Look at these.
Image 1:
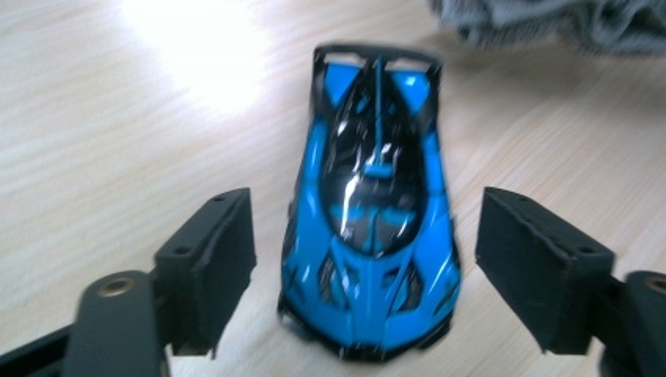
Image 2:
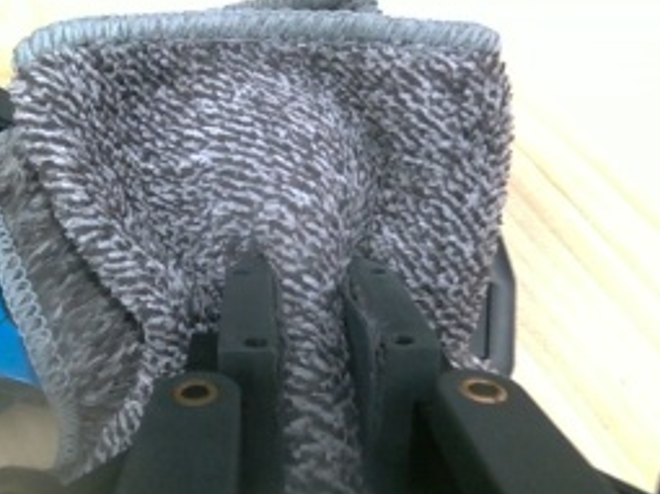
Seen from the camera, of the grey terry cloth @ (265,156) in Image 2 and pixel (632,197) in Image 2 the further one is pixel (632,197) in Image 2.
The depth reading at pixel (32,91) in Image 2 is 8.8 cm.
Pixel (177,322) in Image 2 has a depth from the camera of 8.7 cm.
